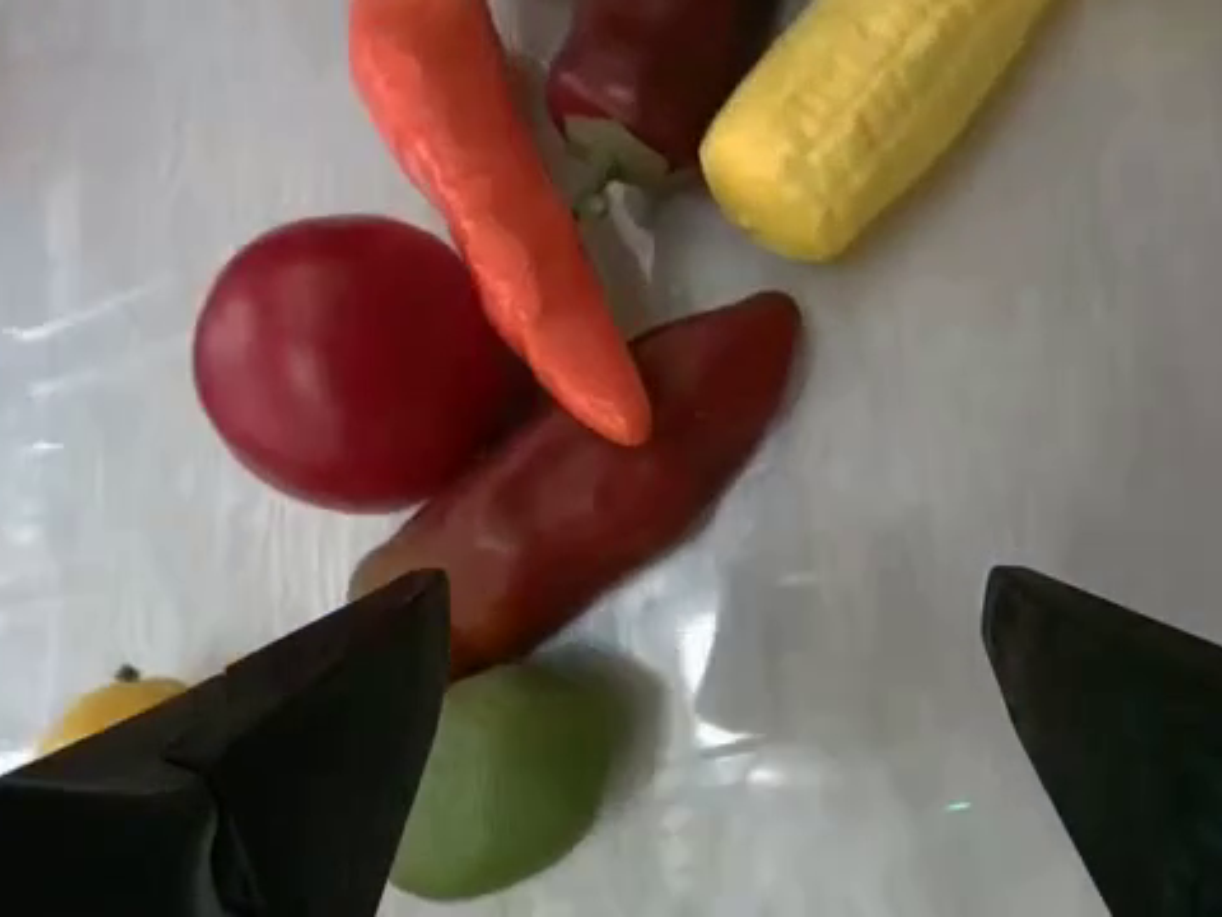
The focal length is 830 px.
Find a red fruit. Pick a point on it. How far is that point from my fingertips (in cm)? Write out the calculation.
Where the fingertips would meet: at (718, 610), depth ~ 11.0 cm
Red fruit: at (360, 378), depth ~ 17.1 cm
Ahead = object depth - fingertip depth = 17.1 - 11.0 = 6.1 cm
Right of the fingertips ~ -6.9 cm
Down from the fingertips ~ -3.7 cm
Total distance = sqrt(ahead**2 + right**2 + down**2) = sqrt(6.1**2 + (-6.9)**2 + (-3.7)**2) = 9.9 cm
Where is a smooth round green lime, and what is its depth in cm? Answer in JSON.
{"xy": [518, 767], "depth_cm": 16.4}
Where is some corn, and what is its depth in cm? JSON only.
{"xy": [851, 105], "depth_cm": 15.6}
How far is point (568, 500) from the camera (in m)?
0.174
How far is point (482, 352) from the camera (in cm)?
18.2
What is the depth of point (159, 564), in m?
0.251
